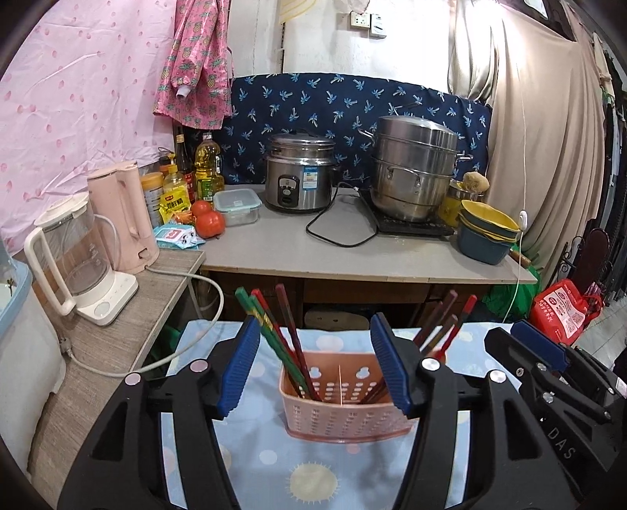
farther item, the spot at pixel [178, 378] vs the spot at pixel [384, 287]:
spot at pixel [384, 287]
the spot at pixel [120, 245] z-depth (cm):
40
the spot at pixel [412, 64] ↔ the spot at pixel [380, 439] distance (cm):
134
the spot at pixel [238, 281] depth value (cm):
71
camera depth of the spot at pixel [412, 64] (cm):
81
